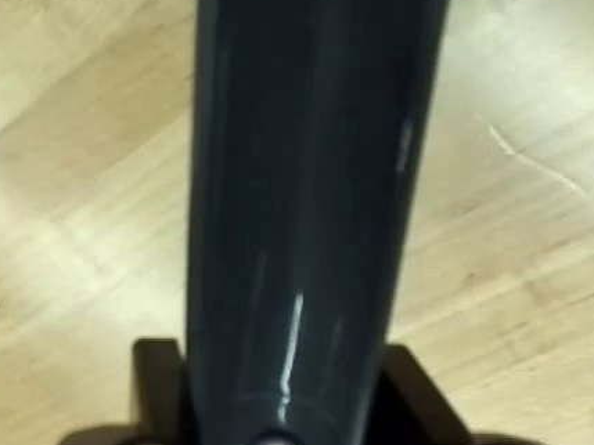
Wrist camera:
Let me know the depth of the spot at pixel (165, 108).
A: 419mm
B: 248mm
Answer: B
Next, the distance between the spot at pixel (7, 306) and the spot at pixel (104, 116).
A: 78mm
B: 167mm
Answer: A
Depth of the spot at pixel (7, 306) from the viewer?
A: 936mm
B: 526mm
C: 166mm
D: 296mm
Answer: D
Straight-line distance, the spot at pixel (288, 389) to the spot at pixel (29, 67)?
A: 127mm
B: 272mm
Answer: A
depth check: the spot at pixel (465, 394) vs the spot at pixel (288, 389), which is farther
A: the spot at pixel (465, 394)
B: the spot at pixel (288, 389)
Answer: A
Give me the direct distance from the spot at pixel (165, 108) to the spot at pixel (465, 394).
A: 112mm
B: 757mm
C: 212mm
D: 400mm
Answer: A
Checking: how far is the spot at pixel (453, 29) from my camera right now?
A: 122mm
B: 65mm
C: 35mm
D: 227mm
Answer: D
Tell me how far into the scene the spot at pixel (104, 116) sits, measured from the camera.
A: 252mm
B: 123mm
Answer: A
